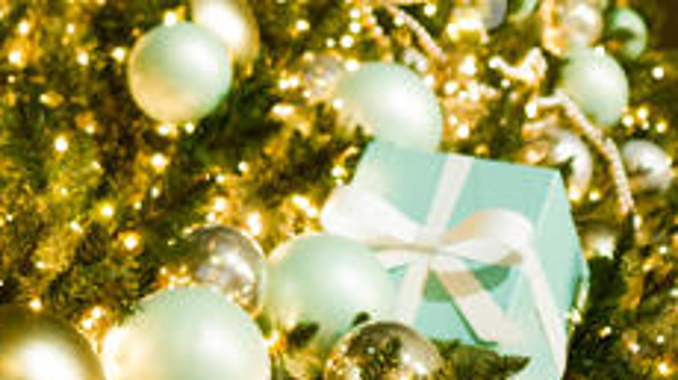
Estimate the distance from the camera to the blue gift box at pixel column 473, row 254.
=> 1.39m
Not the length, the width: how wide is the blue gift box at pixel column 473, row 254?
=> 0.18m
Whats the length of the white ribbon bow at pixel column 449, row 251
=> 0.23m
Find the distance between the shiny gold bauble at pixel column 30, row 369 and the camera.
=> 1.14m
What size is the silver ornament ball at pixel column 225, row 263 along its longest edge?
=> 0.08m
Pick the nearer of the white ribbon bow at pixel column 449, row 251 and the pale blue ornament ball at pixel column 187, row 372.
=> the pale blue ornament ball
